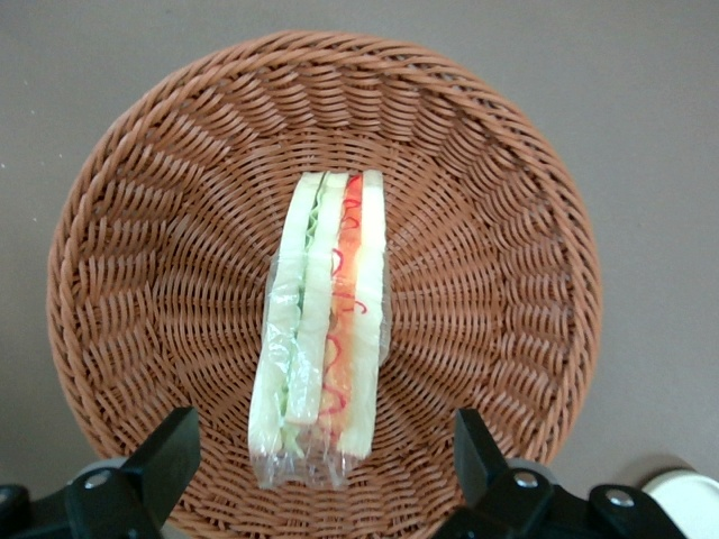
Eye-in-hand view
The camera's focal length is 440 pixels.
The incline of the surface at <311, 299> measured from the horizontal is 31°.
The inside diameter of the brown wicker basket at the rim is 26.1 cm.
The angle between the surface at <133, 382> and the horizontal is 59°.
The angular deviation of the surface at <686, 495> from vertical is 87°.
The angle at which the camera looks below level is 83°.
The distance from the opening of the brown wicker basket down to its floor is 4.8 cm.
